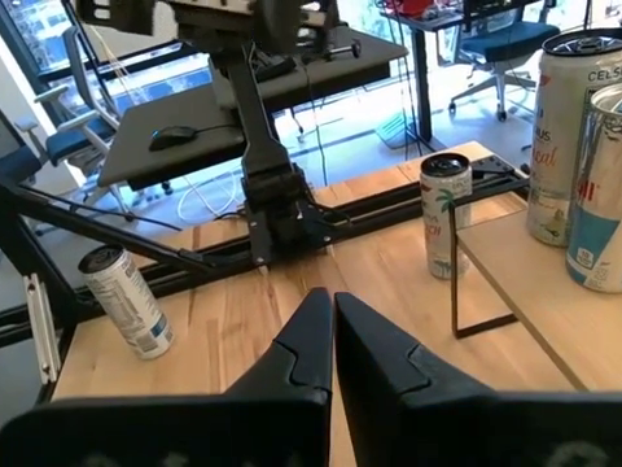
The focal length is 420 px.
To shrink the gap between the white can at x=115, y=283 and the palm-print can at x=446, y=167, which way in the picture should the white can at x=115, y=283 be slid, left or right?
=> Right
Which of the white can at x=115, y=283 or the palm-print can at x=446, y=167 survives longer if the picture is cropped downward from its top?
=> The white can
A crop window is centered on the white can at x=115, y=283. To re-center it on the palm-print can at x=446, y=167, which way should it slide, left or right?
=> Right
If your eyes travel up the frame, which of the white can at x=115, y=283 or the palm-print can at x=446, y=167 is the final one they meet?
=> The palm-print can
